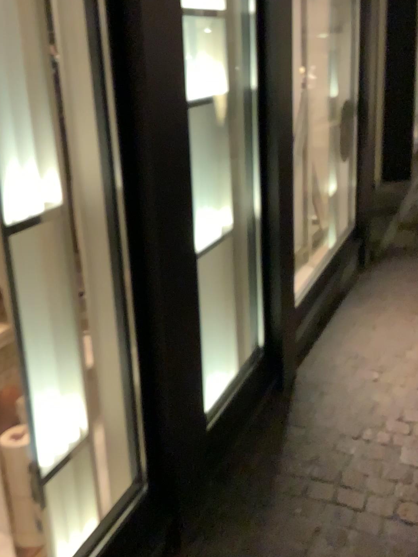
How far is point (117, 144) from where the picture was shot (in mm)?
1543

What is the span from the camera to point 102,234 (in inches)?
65.4

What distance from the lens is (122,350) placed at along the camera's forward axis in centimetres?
178

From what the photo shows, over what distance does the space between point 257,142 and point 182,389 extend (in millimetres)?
1108

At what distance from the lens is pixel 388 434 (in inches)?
99.6

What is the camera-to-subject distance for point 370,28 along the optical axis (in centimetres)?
459

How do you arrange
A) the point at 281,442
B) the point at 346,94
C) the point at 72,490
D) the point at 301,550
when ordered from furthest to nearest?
the point at 346,94 → the point at 281,442 → the point at 72,490 → the point at 301,550

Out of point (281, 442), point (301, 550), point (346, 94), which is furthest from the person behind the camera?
point (346, 94)

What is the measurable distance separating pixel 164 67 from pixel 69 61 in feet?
0.78

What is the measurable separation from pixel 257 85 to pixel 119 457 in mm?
1425

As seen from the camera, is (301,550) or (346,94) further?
(346,94)

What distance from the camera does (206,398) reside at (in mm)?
2498

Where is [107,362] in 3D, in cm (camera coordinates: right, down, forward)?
(-28, 24, 182)

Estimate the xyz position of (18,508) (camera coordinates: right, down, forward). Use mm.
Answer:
(-649, 782, 2241)

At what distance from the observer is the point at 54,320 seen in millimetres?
1736

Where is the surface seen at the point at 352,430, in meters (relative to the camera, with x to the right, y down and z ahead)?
(0.56, 0.59, 2.56)

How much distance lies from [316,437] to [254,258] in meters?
0.74

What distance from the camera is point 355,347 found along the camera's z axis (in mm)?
3323

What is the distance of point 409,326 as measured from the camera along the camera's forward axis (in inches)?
142

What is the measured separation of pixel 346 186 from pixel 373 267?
2.03 ft

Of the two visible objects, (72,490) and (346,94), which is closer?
(72,490)

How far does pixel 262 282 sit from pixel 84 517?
1135 mm
